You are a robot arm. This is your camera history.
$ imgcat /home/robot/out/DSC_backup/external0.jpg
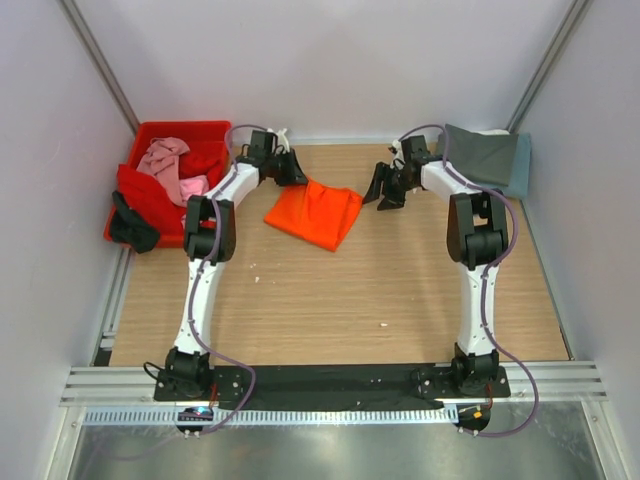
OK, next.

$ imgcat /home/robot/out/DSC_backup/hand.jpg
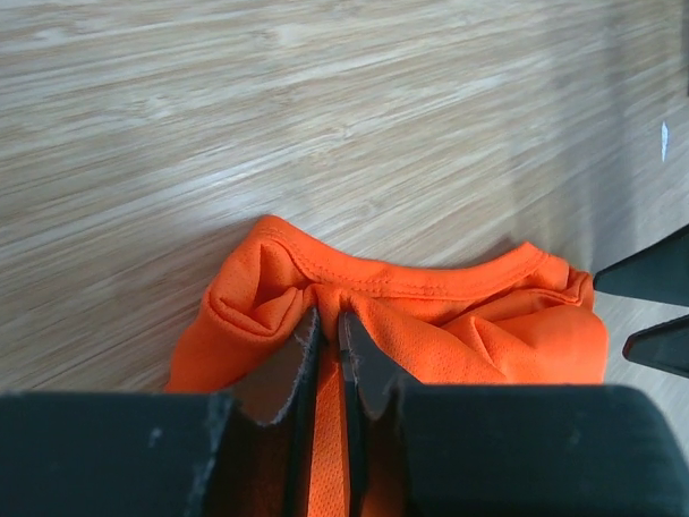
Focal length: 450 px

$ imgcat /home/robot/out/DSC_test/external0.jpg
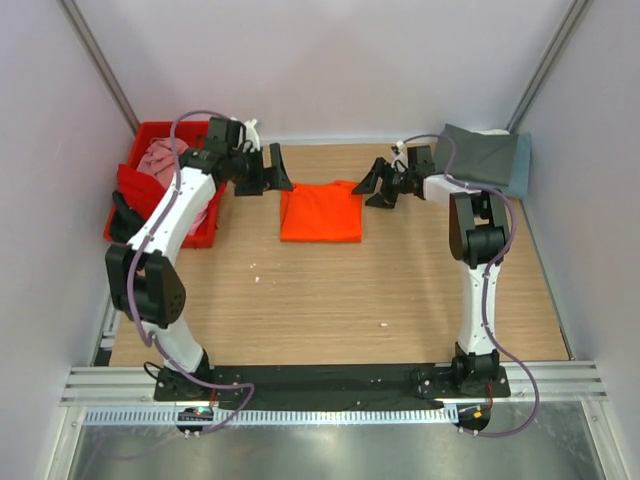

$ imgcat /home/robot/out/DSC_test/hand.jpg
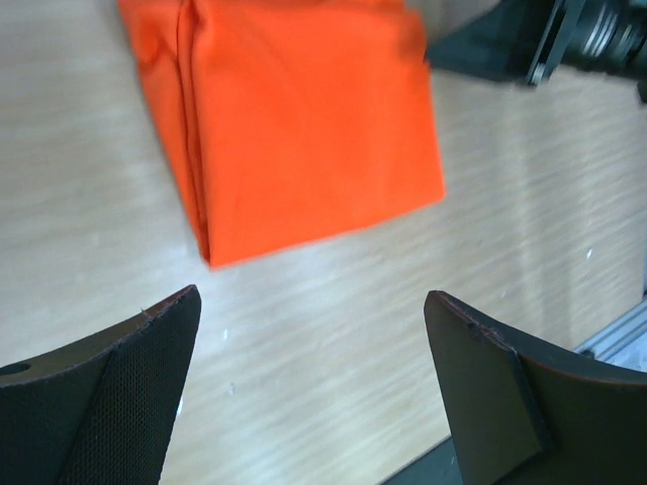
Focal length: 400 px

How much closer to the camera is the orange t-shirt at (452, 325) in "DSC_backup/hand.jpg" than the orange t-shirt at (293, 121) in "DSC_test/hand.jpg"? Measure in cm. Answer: 13.4 centimeters.
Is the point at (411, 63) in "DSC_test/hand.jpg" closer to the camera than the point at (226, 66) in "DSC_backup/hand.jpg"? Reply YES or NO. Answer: NO.
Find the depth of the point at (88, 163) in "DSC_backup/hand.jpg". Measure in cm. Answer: 10.8 centimeters.
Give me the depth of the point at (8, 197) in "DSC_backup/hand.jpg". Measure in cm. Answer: 9.9 centimeters.
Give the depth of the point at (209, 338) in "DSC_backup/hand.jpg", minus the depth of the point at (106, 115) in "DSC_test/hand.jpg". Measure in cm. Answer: -15.3 centimeters.
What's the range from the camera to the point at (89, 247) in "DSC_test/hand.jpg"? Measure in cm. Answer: 28.3 centimeters.
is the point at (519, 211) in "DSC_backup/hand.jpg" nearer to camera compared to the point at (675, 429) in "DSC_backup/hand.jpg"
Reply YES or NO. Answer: YES.
